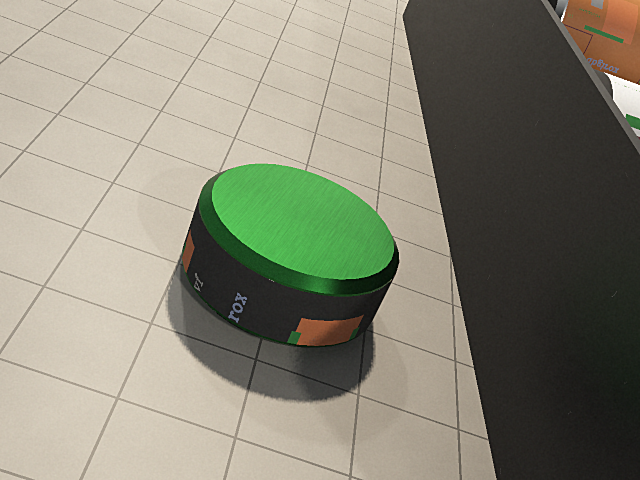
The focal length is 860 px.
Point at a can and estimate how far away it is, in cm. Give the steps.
Pixel: (288, 255)
Endpoints: (190, 223), (387, 289)
Size in pixels = √((387 - 190)² + (289 - 223)²) = 208 px
Real size ≈ 8.1 cm
Distance from the camera = focal length × real size / size in pixels = 860 × 8.1 / 208 = 33.5 cm
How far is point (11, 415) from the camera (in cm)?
26.3
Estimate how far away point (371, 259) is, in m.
0.338
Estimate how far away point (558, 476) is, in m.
0.273
